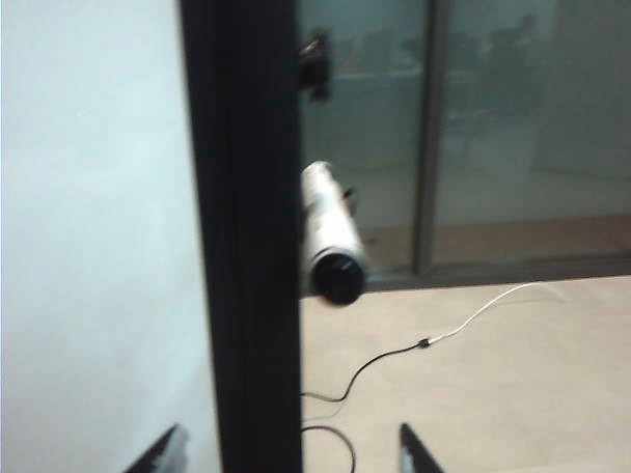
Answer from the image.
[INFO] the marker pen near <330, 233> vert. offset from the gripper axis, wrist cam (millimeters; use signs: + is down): -13
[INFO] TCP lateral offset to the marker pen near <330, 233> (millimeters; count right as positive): 6
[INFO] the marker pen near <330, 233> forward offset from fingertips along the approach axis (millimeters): 58
